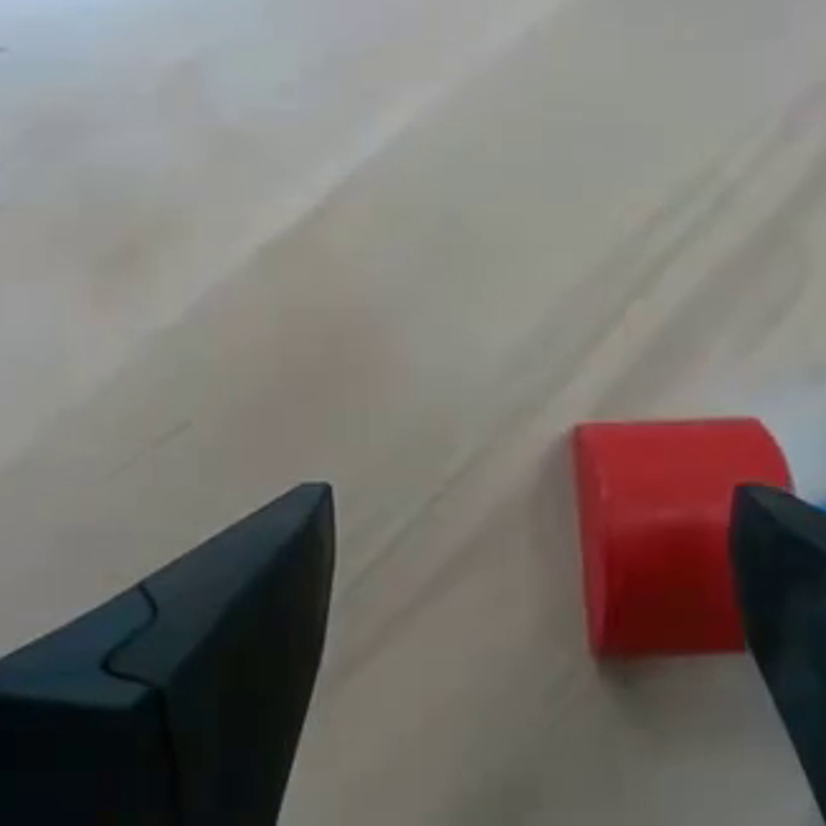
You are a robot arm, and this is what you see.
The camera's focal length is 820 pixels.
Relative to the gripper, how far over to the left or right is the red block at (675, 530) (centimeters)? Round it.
2 centimeters right.
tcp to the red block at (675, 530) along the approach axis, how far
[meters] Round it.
0.01 meters.
